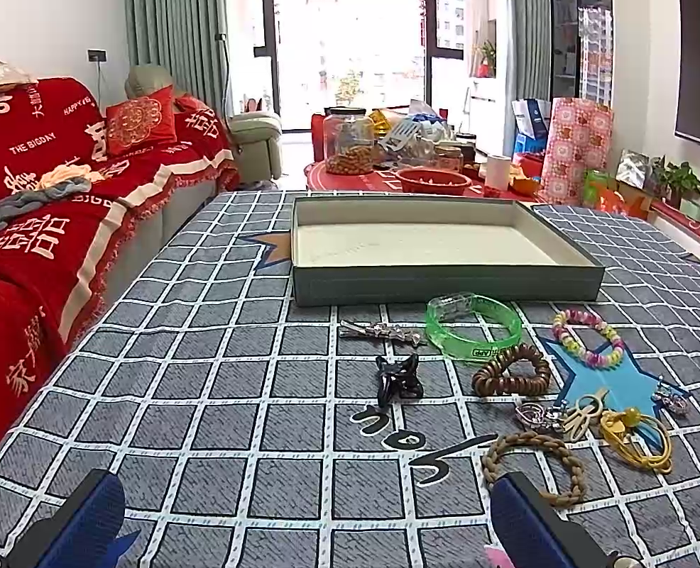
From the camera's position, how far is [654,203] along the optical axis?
2031mm

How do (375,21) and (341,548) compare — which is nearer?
(341,548)

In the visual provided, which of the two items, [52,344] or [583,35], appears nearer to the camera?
[52,344]

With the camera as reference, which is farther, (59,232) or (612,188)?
(612,188)

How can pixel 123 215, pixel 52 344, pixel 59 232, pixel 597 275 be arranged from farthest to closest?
pixel 123 215
pixel 59 232
pixel 52 344
pixel 597 275

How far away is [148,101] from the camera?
2.014 meters

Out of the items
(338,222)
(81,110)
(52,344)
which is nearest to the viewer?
(338,222)

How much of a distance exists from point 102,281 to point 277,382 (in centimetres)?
97.0

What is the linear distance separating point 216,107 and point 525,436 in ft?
11.664

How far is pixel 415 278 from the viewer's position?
349 millimetres

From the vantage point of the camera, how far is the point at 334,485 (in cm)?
19.5

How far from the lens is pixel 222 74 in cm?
311.8

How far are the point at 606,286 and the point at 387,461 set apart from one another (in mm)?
340

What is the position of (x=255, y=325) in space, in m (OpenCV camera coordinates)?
(-0.072, 0.031, 0.328)

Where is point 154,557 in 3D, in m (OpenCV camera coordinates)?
(-0.084, 0.118, 0.150)

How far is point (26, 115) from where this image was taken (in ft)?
4.630

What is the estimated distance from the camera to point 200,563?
0.494 feet

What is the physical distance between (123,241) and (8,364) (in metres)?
0.584

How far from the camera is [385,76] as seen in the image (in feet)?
14.605

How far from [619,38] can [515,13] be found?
42.02 inches

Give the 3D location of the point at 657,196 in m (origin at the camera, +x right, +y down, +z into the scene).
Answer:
(1.830, -0.591, 2.114)

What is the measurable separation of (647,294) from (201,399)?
447mm

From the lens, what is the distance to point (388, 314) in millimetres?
345
